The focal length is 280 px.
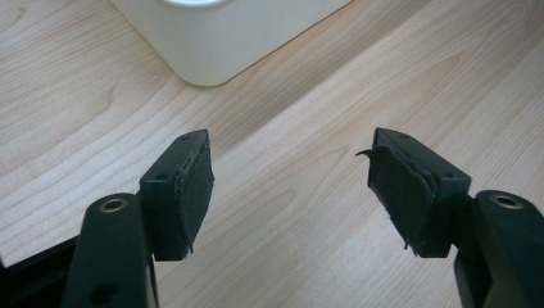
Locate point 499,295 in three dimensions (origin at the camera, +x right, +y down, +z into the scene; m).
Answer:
(0.042, 0.026, 0.052)

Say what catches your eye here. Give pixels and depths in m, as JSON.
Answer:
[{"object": "box", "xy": [204, 44], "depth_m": 0.153}]

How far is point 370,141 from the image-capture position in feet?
0.66

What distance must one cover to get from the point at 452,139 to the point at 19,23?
1.081 ft

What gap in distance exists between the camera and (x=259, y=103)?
20.0 cm

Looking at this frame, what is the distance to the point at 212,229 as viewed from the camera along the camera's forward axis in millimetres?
167

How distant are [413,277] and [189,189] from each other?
0.16 m

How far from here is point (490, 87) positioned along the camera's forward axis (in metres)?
0.23

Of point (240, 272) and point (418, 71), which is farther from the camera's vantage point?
point (418, 71)

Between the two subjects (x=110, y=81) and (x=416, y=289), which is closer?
(x=416, y=289)

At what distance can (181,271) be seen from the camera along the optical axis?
0.16m

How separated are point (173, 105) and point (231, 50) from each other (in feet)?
0.19

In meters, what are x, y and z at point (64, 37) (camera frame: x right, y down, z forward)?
(-0.151, -0.085, 0.201)

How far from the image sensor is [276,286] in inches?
6.30

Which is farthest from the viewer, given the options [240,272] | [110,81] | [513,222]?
[110,81]

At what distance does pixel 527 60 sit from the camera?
247 millimetres

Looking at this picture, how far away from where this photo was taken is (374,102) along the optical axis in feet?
0.69

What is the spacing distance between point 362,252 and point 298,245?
0.133ft
